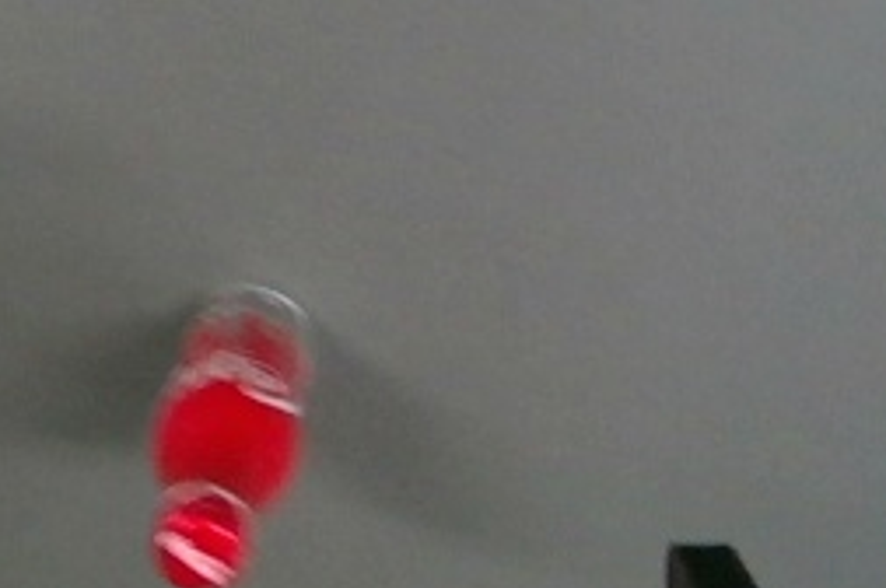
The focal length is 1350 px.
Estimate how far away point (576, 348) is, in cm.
59.8
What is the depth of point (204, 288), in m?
0.59
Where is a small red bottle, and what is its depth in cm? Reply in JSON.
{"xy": [232, 407], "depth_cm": 47.8}
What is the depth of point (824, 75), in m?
0.57
